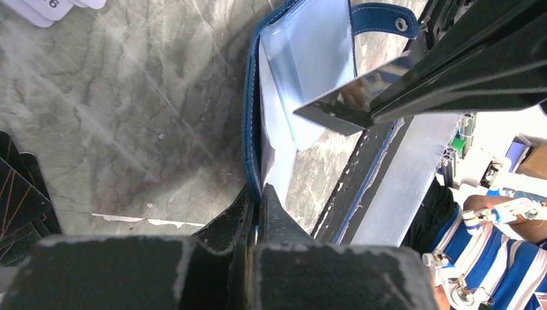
Distance of the spot at (301, 48) from the lens in mm? Answer in JSON. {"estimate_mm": 163}
Guess how far the spot at (318, 116) is from the lens. [mm] Answer in JSON. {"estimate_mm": 151}
What is the distance between the spot at (235, 62) and the spot at (191, 210), measured point to point in mm? Answer in JSON. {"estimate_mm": 87}
does the spot at (191, 210) exceed 71 millimeters in distance from the camera
Answer in JSON. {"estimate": true}
What's the depth to the spot at (404, 212) in mm? Answer in JSON. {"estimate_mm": 616}
How far into the scene is the spot at (411, 188), counting from the camera in mm? Answer in JSON. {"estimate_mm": 573}
how far the spot at (301, 48) from the spot at (404, 212)
[mm] Answer in JSON. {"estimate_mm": 563}
Guess how far the spot at (87, 108) is from the lens. [mm] Answer in JSON. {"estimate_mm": 104}
